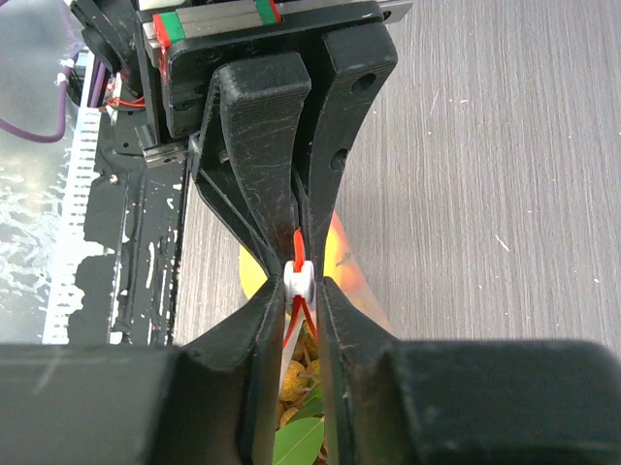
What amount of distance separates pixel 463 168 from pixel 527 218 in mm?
99

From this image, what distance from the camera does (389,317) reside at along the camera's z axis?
427 millimetres

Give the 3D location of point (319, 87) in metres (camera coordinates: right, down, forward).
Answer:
(0.004, -0.042, 0.107)

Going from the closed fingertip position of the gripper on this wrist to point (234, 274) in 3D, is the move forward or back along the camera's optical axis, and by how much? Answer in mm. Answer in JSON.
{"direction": "forward", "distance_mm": 273}

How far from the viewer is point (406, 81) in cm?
48.2

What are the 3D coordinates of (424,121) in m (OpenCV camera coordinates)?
(0.149, -0.144, 0.473)

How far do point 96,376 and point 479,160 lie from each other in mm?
507

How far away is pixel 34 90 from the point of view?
17.42 inches

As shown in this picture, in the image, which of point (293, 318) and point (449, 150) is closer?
point (293, 318)

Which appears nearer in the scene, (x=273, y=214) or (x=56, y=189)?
(x=273, y=214)

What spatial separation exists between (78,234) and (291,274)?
371 mm

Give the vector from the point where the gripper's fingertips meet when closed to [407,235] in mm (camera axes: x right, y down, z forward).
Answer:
(121, -19, 296)

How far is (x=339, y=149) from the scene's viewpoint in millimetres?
133

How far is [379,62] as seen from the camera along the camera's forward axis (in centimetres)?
10.4

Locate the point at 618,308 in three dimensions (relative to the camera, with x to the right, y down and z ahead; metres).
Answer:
(0.373, 0.085, 0.449)

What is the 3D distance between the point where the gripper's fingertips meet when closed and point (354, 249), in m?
0.295

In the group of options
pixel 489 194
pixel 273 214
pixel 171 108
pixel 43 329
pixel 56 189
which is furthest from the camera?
pixel 489 194

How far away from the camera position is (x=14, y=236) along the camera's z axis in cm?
40.9

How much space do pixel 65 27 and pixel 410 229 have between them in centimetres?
48.6

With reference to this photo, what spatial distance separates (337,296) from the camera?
0.381 feet

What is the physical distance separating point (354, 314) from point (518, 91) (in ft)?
1.699

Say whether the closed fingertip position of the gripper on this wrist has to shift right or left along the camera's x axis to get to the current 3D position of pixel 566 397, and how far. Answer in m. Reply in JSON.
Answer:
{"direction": "right", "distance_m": 0.024}

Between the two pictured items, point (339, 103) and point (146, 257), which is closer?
point (339, 103)

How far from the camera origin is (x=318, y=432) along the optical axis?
0.210 metres

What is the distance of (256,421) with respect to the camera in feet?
0.210

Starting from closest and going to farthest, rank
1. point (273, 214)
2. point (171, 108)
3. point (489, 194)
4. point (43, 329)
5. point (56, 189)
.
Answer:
point (171, 108)
point (273, 214)
point (43, 329)
point (56, 189)
point (489, 194)

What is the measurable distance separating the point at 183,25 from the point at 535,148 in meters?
0.510
